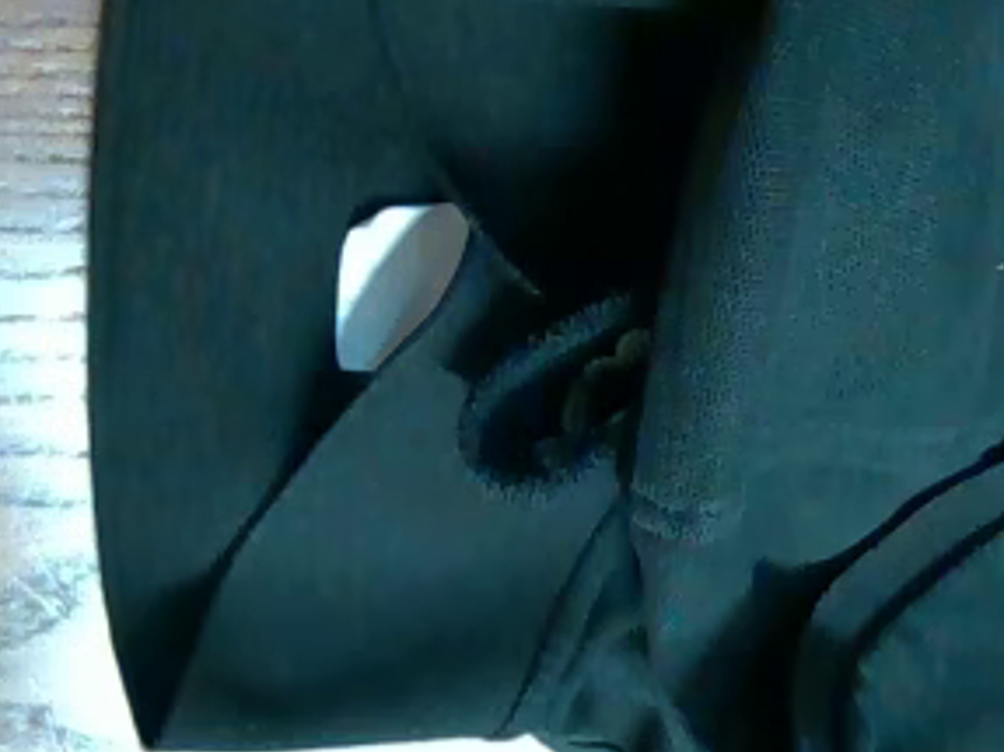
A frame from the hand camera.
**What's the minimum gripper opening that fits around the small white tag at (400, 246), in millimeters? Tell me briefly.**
Approximately 18 mm.

